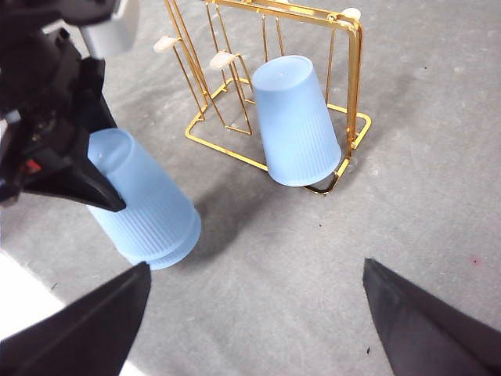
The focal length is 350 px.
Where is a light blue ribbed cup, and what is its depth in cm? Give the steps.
Pixel: (155, 231)
Opposite edges: (101, 227), (164, 171)
Apparent span = sqrt((164 - 101)^2 + (227 - 171)^2) = 84 px
Physical span ≈ 6.9 cm
Depth = focal length * physical span / apparent span = 350 * 6.9 / 84 = 28.8 cm
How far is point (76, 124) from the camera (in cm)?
24.7
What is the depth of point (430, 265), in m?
0.340
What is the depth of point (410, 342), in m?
0.091
